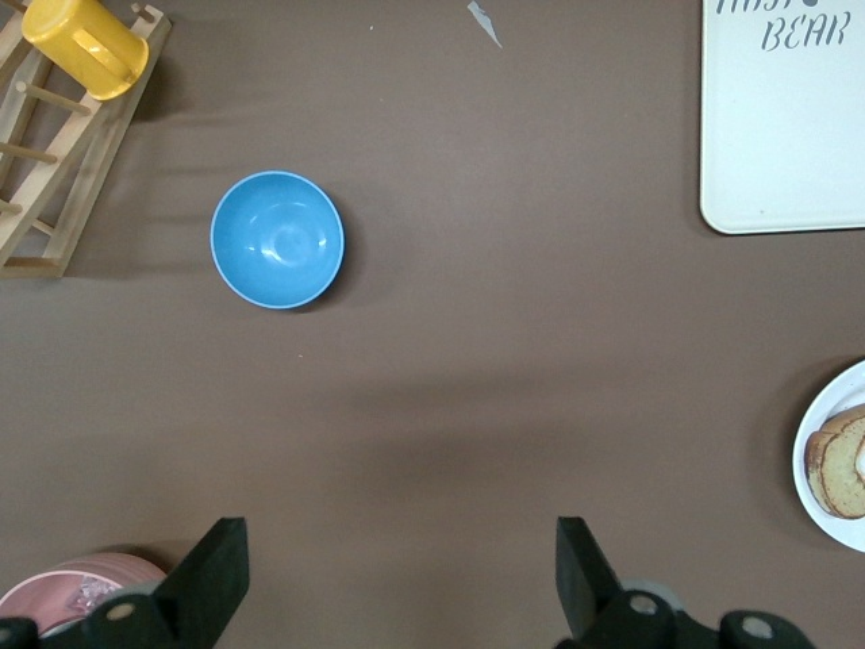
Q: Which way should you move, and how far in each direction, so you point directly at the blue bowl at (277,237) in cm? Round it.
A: 16 centimeters to the left; 13 centimeters up
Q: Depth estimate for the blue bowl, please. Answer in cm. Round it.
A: 55 centimeters
